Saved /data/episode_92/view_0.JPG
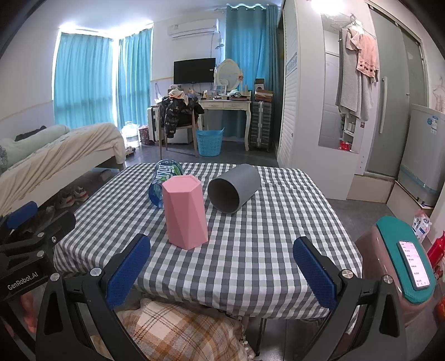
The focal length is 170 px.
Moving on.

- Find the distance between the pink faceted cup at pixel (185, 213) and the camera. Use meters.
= 0.213
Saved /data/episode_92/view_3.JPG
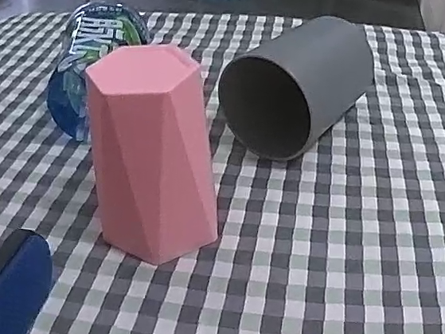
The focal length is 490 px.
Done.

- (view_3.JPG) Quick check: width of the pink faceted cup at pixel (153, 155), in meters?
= 0.055
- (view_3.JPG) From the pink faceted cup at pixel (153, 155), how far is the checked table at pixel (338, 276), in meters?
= 0.109
